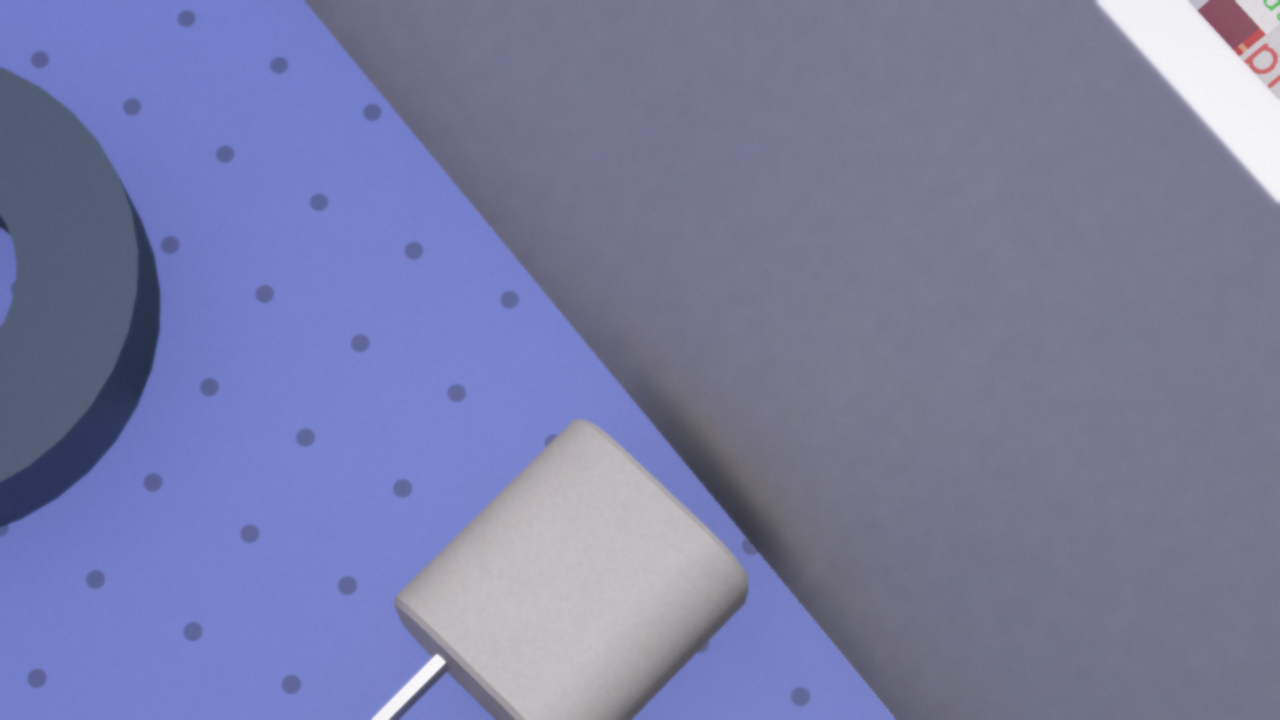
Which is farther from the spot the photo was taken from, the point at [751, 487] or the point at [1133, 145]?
the point at [751, 487]
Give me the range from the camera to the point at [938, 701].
34.4 cm
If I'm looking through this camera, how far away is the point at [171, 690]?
37.7 cm
